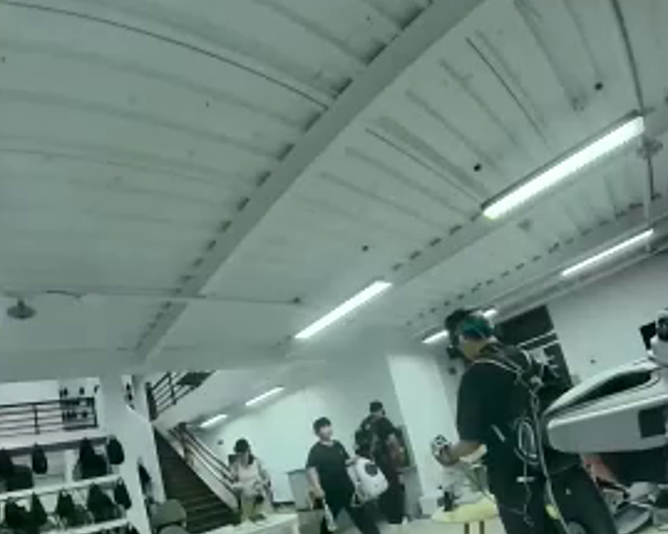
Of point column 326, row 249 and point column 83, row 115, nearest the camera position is point column 83, row 115.
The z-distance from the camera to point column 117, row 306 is 304 centimeters.
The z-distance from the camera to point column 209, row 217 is 252 centimeters.
